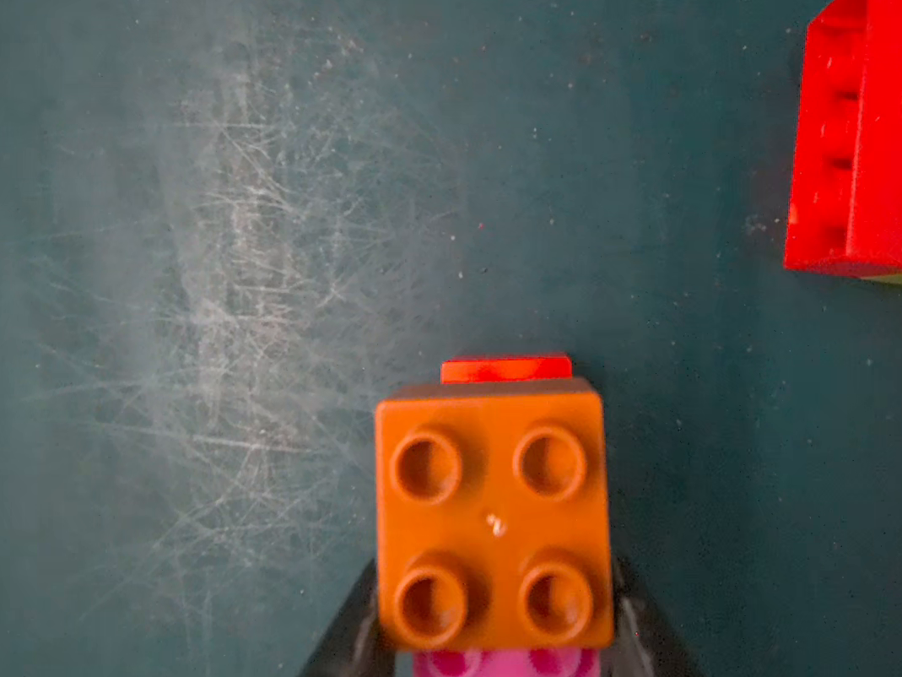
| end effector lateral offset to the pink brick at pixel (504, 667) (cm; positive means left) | -0.3 |
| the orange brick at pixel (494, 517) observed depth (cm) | 7.9 |
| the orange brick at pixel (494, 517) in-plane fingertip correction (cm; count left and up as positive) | -0.1, +2.4 |
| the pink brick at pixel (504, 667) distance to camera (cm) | 8.8 |
